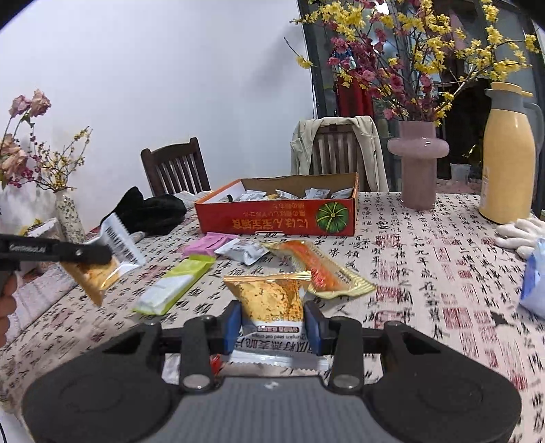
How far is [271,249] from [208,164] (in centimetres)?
125.7

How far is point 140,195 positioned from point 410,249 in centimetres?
70.6

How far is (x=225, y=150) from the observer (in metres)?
1.689

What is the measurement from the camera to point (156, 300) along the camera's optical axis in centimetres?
29.2

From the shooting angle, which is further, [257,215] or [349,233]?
[257,215]

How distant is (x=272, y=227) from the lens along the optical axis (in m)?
0.481

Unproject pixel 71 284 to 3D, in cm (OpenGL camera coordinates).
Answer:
(-40.4, -11.4, -38.5)

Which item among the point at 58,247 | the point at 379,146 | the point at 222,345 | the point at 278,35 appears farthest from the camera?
the point at 278,35

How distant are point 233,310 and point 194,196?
0.779 m

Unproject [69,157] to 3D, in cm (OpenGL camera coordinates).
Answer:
(-62.2, 21.5, -58.5)

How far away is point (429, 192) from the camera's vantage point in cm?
49.5

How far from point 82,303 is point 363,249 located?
0.487 meters

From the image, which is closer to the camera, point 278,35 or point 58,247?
point 58,247

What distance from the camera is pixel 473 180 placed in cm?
274.2

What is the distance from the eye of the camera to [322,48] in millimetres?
1666

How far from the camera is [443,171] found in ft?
9.562

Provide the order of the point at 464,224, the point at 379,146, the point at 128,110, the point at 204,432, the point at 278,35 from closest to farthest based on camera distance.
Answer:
the point at 204,432 < the point at 464,224 < the point at 128,110 < the point at 379,146 < the point at 278,35

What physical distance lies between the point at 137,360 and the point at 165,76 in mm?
1416

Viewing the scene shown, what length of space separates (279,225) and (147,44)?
1.204 metres

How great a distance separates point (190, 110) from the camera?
1.314 meters

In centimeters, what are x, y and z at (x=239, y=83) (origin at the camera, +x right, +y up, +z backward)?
(-25.8, 108.5, -178.3)

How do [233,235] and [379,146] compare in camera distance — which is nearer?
[233,235]

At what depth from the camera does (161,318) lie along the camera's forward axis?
11.37 inches
